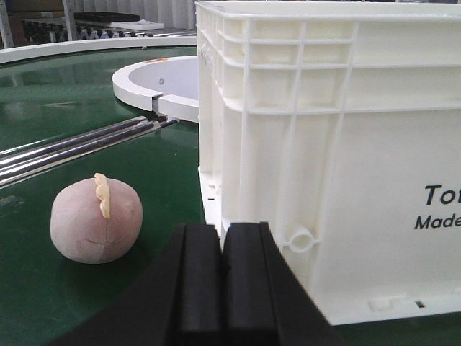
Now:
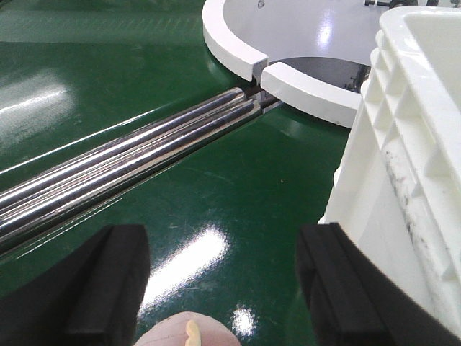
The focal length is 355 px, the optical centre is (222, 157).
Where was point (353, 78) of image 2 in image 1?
hidden
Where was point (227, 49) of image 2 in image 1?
[131, 91]
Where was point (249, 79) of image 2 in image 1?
[150, 109]
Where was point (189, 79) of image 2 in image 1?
[101, 115]
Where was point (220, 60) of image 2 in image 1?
[127, 102]
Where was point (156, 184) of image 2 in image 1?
[73, 164]
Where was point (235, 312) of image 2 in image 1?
hidden
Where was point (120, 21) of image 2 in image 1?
[41, 89]
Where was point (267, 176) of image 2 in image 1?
[164, 154]
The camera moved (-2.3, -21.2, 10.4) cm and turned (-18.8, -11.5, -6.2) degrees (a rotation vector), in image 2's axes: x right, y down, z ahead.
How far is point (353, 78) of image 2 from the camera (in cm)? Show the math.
In image 1: hidden, so can't triangulate
Depth ≈ 93.2 cm
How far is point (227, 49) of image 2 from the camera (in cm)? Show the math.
In image 1: (131, 91)
Lens distortion: small
Without the rotation = (131, 91) rotated by (18.8, 11.5, 6.2) degrees = (213, -45)
Shift in y = -45 − 49 = -94 px
Pixels from centre = -45 − 157 = -202 px
Depth = (focal length × move down − pixels from centre × move ahead) ÷ shift = (355 × (-21.2) − (-202) × 10.4) ÷ (-94) = (-7526 − (-2100.8)) ÷ (-94) = -5425.2 ÷ (-94) = 57.7 cm
